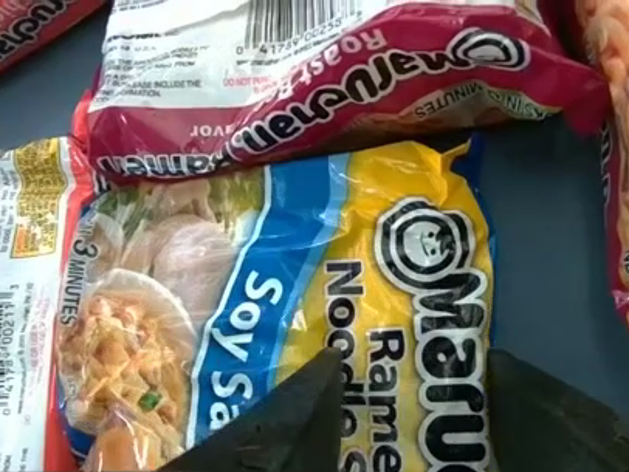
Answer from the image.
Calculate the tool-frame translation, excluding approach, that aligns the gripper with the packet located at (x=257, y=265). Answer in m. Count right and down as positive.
(-0.035, -0.021)
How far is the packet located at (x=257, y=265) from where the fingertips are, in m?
0.042
